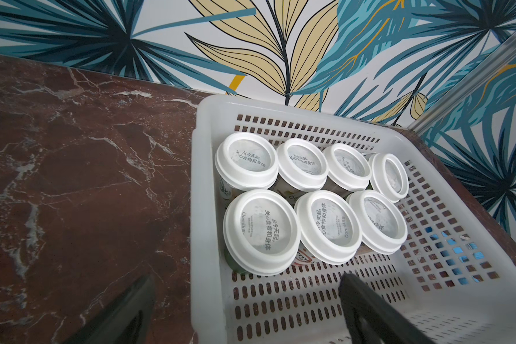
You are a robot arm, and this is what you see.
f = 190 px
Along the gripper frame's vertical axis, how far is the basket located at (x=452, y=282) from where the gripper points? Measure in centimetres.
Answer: 14.6cm down
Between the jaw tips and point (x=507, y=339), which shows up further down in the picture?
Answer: point (x=507, y=339)
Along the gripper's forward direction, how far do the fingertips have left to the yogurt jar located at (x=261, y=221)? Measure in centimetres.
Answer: 8.0cm
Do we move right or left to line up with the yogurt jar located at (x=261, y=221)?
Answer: right
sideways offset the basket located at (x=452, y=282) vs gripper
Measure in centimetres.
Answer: 26.9cm to the right
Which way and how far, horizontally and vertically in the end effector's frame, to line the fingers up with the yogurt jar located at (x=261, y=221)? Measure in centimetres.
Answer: 1.4cm to the right; 3.2cm down
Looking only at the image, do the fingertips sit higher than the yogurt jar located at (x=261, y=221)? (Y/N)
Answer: N
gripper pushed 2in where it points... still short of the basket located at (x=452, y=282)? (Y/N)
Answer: Y
